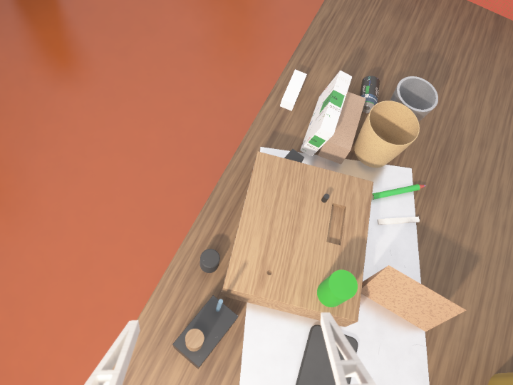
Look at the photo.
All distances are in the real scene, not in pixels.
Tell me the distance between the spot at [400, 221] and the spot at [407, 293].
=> 15 cm
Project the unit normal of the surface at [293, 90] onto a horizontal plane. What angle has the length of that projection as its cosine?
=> 90°
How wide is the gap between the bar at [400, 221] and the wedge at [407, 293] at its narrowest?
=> 10 cm
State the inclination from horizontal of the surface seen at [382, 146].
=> 87°
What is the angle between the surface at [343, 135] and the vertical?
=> 90°
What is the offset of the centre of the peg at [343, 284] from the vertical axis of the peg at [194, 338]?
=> 19 cm
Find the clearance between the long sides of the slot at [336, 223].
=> 2 cm
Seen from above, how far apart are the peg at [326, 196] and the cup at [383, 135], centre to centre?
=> 17 cm
